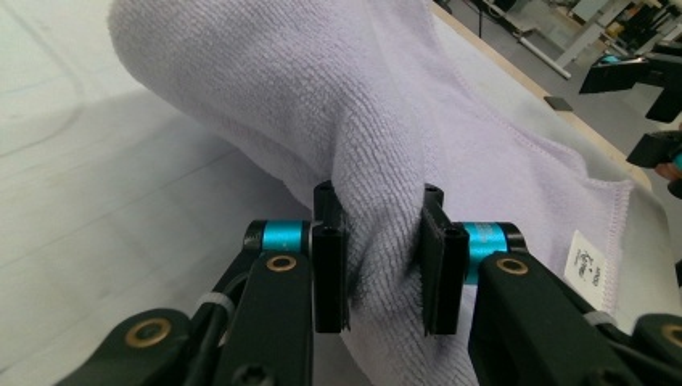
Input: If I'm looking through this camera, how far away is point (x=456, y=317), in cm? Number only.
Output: 7.9
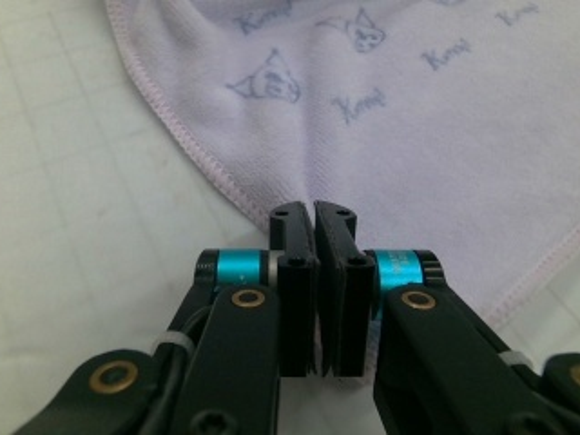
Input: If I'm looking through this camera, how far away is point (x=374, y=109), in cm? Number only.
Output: 14.3
